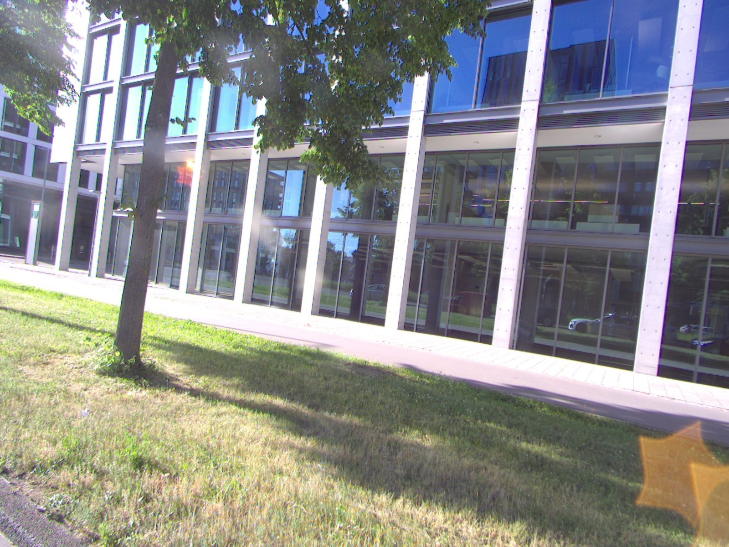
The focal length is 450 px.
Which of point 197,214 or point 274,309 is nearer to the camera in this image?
point 274,309

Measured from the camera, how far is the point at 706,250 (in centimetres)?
1267

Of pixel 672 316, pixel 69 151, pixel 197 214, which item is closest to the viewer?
pixel 672 316

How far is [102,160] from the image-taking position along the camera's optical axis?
27.2m

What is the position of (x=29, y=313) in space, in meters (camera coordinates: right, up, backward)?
(-6.55, -0.76, -8.75)

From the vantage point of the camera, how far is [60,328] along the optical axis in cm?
783

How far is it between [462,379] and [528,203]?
7409mm

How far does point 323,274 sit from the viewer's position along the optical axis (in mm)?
17729

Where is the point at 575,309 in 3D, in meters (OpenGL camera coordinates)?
(6.77, -1.11, -14.42)

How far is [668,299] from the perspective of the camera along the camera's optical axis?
38.0ft

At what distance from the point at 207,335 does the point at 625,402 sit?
326 inches

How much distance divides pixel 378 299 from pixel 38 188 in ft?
117

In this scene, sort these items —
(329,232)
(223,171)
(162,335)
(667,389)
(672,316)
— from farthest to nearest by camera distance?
(223,171) > (329,232) > (672,316) > (667,389) > (162,335)

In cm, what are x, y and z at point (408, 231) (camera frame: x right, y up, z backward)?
(151, 137, -1546)

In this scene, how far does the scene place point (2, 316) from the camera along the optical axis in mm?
8044

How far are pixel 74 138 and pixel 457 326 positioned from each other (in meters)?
25.1

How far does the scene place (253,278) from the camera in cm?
1964

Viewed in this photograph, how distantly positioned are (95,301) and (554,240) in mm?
14832

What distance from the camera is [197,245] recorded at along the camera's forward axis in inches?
846

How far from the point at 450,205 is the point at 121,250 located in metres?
23.4

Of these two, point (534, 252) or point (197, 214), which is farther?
point (197, 214)

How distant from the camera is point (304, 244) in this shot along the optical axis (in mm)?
22377
